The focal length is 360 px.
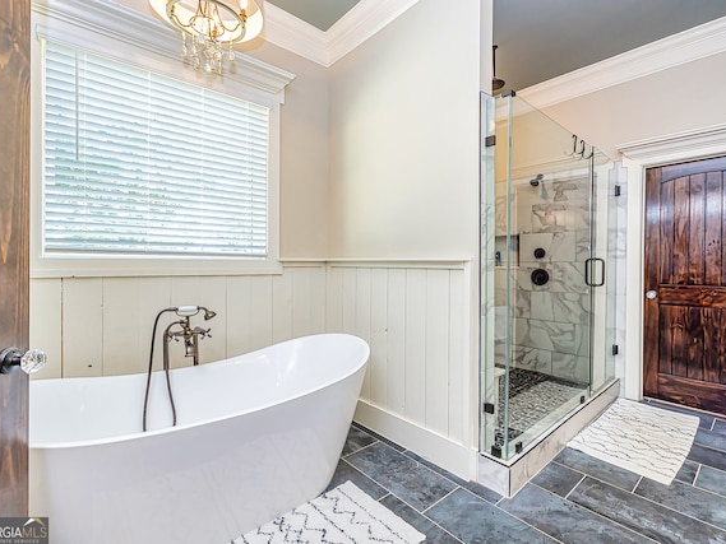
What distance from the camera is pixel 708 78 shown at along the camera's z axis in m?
2.49

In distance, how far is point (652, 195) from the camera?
283 cm

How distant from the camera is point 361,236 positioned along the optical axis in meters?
2.55

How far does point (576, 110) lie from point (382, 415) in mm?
3107

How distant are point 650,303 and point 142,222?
371 cm

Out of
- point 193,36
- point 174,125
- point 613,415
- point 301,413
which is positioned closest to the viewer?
point 301,413

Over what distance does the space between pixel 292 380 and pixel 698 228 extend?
3137 mm

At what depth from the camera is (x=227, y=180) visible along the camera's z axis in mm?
2388

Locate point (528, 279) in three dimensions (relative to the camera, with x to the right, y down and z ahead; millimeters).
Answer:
(1306, 60, 2793)

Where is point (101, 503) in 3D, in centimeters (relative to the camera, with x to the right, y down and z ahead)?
(-79, 70, 113)

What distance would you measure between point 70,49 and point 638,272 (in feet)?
13.1

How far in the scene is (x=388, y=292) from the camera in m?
2.32

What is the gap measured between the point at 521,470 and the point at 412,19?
8.47 ft

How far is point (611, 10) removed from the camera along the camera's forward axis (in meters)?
2.35

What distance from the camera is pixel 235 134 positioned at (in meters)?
2.40

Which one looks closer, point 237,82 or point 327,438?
point 327,438

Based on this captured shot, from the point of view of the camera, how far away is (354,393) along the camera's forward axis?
1.73m

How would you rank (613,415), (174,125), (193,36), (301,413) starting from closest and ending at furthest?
1. (301,413)
2. (193,36)
3. (174,125)
4. (613,415)

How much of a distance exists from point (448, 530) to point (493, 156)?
175 cm

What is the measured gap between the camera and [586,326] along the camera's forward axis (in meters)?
2.92

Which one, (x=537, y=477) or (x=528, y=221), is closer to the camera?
(x=537, y=477)

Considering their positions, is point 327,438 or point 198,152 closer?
point 327,438

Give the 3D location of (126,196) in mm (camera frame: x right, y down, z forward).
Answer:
(-1278, -409, 2021)
